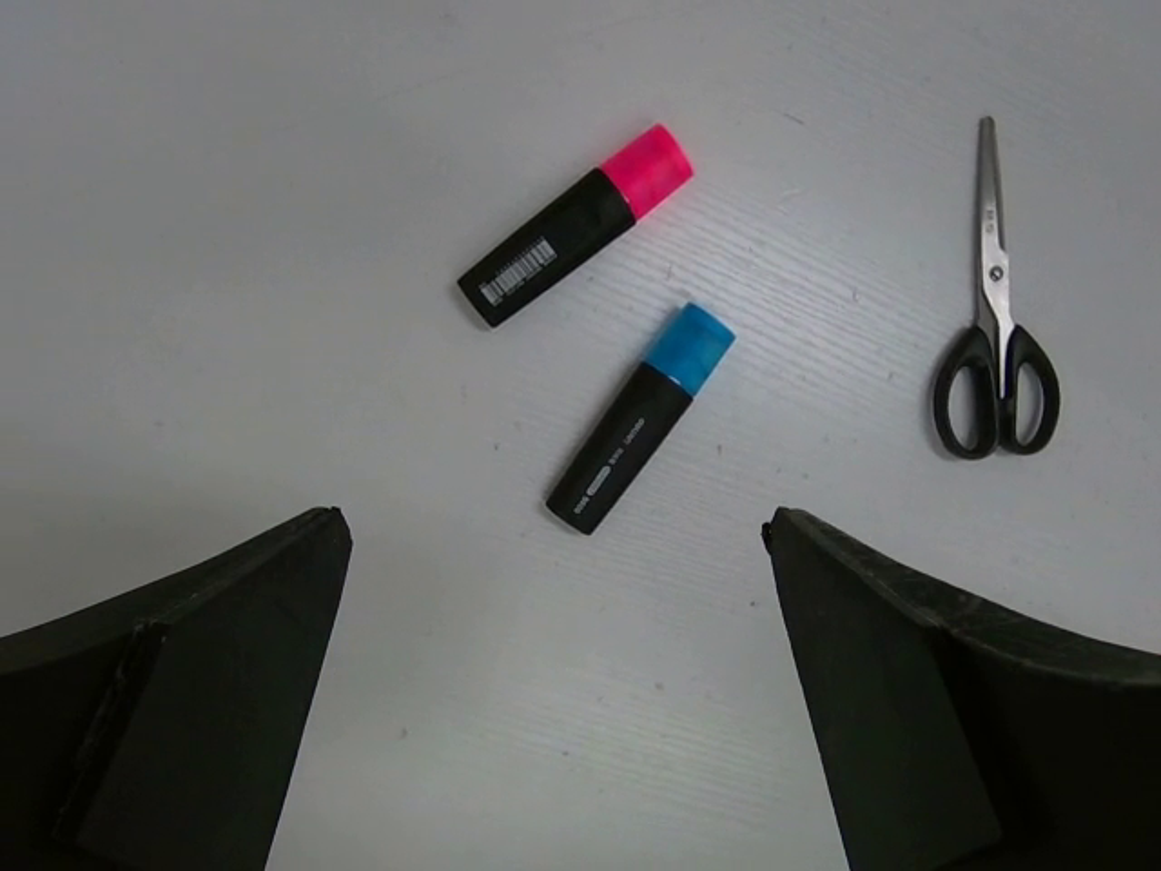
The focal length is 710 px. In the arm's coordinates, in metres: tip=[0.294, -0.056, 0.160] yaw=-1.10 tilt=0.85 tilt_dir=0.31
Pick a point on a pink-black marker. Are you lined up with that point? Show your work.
Pink-black marker: pixel (650, 167)
Spot straight below the gripper: (505, 465)
Error right in the picture ≈ 0.057 m
Error up in the picture ≈ 0.118 m
Picture right, in the arm's axes = (cos(yaw), sin(yaw)) = (cos(-1.10), sin(-1.10)) = (0.454, -0.891)
Picture up, in the arm's axes = (-sin(yaw), cos(yaw)) = (0.891, 0.454)
Move = error right × picture right + error up × picture up = 0.057 × (0.454, -0.891) + 0.118 × (0.891, 0.454) = (0.131, 0.003) m
Target = tip + move = (0.294, -0.056) + (0.131, 0.003) = (0.425, -0.053) m
Length of the move = √(0.131² + 0.003²) = 0.131 m
Lined up (within 0.02 m)? 0.131 ≥ 0.02, so no
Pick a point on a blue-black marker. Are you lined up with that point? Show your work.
Blue-black marker: pixel (659, 391)
Spot straight below the gripper: (505, 465)
Error right in the picture ≈ 0.061 m
Error up in the picture ≈ 0.030 m
Picture right, in the arm's axes = (cos(yaw), sin(yaw)) = (cos(-1.10), sin(-1.10)) = (0.454, -0.891)
Picture up, in the arm's axes = (-sin(yaw), cos(yaw)) = (0.891, 0.454)
Move = error right × picture right + error up × picture up = 0.061 × (0.454, -0.891) + 0.030 × (0.891, 0.454) = (0.054, -0.041) m
Target = tip + move = (0.294, -0.056) + (0.054, -0.041) = (0.348, -0.097) m
Length of the move = √(0.054² + (-0.041)²) = 0.068 m
Lined up (within 0.02 m)? 0.068 ≥ 0.02, so no
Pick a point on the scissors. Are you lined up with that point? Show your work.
Scissors: pixel (993, 349)
Spot straight below the gripper: (505, 465)
Error right in the picture ≈ 0.226 m
Error up in the picture ≈ 0.050 m
Picture right, in the arm's axes = (cos(yaw), sin(yaw)) = (cos(-1.10), sin(-1.10)) = (0.454, -0.891)
Picture up, in the arm's axes = (-sin(yaw), cos(yaw)) = (0.891, 0.454)
Move = error right × picture right + error up × picture up = 0.226 × (0.454, -0.891) + 0.050 × (0.891, 0.454) = (0.147, -0.179) m
Target = tip + move = (0.294, -0.056) + (0.147, -0.179) = (0.441, -0.235) m
Length of the move = √(0.147² + (-0.179)²) = 0.232 m
Lined up (within 0.02 m)? 0.232 ≥ 0.02, so no
